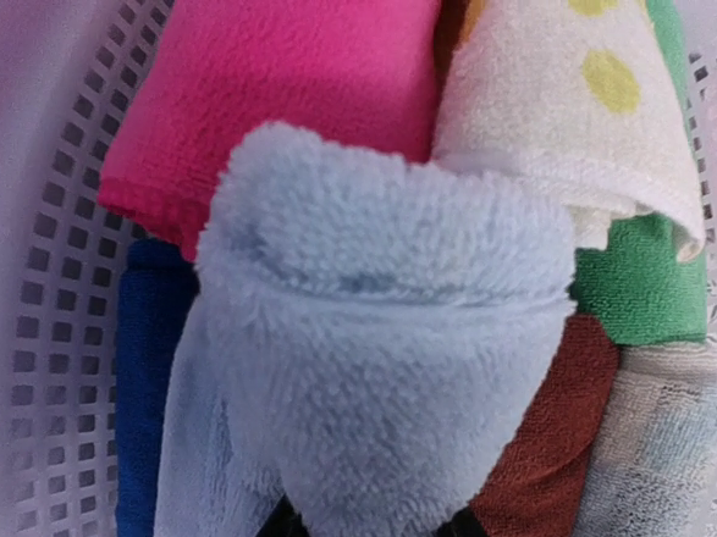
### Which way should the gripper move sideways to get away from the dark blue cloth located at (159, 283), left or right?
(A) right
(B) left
A

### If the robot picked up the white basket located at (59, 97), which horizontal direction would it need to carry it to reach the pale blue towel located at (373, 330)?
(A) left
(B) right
B

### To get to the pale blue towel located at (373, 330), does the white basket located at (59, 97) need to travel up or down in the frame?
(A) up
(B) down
B

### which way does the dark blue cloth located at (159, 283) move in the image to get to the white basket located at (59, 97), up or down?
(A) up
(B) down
A

